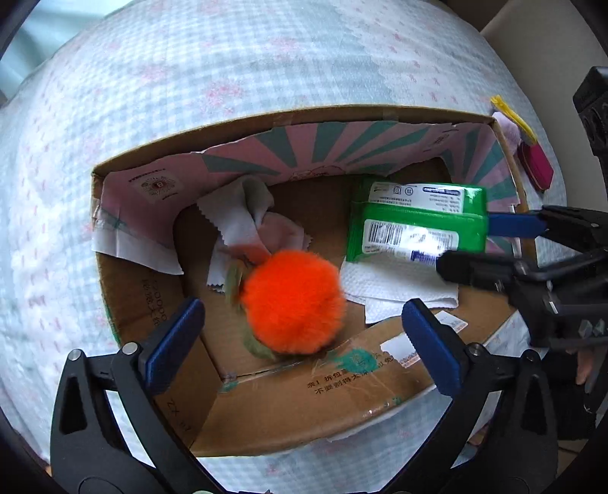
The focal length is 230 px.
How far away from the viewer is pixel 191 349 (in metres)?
0.143

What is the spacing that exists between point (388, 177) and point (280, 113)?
147mm

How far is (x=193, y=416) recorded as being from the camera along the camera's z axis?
10.0cm

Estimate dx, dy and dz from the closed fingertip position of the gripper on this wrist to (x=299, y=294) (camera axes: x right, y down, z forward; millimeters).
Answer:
(-3, 4, 15)

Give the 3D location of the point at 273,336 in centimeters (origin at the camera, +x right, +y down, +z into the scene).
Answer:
(-2.0, 6.8, 14.1)

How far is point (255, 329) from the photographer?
0.146m

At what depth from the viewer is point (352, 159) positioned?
6.87 inches

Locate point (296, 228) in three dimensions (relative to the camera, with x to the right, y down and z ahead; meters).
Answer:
(-0.006, -0.003, 0.188)

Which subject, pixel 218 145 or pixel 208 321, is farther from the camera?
pixel 208 321

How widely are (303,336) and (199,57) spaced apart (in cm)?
31.4

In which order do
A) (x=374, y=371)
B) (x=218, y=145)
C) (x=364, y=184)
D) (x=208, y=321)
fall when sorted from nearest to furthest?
(x=218, y=145) → (x=374, y=371) → (x=208, y=321) → (x=364, y=184)

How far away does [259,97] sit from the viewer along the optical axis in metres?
0.211

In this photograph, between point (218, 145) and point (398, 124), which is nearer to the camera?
point (218, 145)

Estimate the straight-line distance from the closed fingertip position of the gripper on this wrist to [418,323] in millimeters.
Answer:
66

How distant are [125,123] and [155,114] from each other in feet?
0.135

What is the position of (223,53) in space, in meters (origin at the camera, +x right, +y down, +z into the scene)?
(-0.098, -0.217, 0.209)

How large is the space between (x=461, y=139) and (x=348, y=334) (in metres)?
0.221

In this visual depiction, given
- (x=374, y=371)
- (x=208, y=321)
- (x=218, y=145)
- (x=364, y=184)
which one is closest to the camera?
(x=218, y=145)

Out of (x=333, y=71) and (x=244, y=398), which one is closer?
(x=244, y=398)

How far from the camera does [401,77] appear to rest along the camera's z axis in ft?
0.815

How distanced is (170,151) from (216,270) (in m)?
0.103

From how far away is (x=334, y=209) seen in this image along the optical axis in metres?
0.208

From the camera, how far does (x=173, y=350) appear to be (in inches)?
2.95

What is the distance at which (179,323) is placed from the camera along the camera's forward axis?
0.274ft

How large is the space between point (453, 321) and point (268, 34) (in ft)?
1.239

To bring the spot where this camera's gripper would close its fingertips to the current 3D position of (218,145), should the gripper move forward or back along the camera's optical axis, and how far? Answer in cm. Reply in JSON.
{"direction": "back", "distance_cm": 2.0}

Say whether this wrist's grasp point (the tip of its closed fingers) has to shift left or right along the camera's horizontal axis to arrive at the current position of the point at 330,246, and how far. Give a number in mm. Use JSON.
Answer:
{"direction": "right", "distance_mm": 23}
